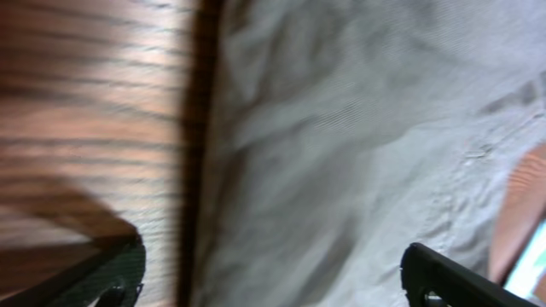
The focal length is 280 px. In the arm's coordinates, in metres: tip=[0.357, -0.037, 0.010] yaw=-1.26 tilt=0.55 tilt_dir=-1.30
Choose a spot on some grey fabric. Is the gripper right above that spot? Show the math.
Grey fabric: pixel (378, 120)
Going straight down, the gripper lands at: (244, 217)
Gap right in the image ≈ 0.077 m
Gap up in the image ≈ 0.026 m
Image right, in the arm's axes = (cos(yaw), sin(yaw)) = (cos(-1.26), sin(-1.26)) = (0.306, -0.952)
Image up, in the arm's axes = (-sin(yaw), cos(yaw)) = (0.952, 0.306)
Move = gap right × image right + gap up × image up = 0.077 × (0.306, -0.952) + 0.026 × (0.952, 0.306) = (0.048, -0.065) m
Goal = tip + move = (0.357, -0.037) + (0.048, -0.065) = (0.405, -0.102) m
Length of the move = √(0.048² + (-0.065)²) = 0.081 m
Lined up (within 0.02 m)? 0.081 ≥ 0.02, so no
